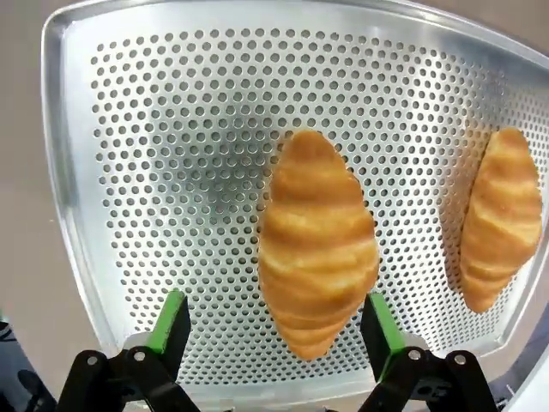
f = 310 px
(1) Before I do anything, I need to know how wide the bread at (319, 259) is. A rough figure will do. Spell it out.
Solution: six centimetres
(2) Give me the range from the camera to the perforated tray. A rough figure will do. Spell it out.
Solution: fifteen centimetres
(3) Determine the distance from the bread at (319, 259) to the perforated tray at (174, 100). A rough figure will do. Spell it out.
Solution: eleven centimetres
